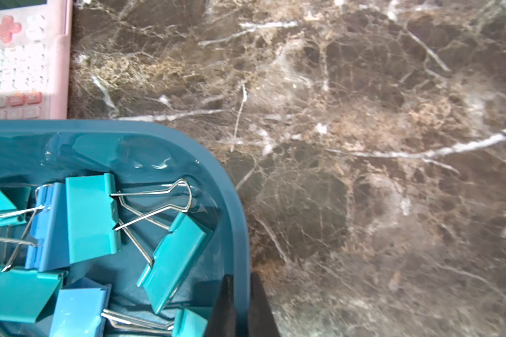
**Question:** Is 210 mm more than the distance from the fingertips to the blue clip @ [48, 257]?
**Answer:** yes

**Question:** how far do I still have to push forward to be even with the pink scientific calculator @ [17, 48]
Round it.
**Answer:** ~0.11 m

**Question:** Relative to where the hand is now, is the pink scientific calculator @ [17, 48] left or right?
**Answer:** left

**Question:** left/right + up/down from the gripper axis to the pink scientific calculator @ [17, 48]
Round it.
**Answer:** left 0.17 m / up 0.10 m

